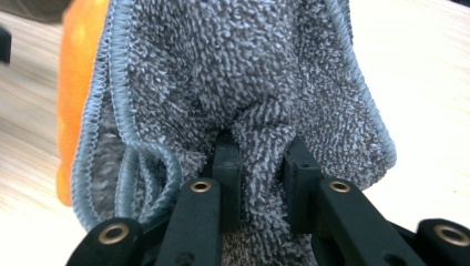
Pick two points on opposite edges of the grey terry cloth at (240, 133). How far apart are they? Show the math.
Physical size ≈ 12.5 cm
Endpoints: (81, 133), (387, 133)
Size in the image = 387 − 81 = 306 px
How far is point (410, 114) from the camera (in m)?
0.213
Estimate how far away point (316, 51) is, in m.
0.106
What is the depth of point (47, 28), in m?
0.223
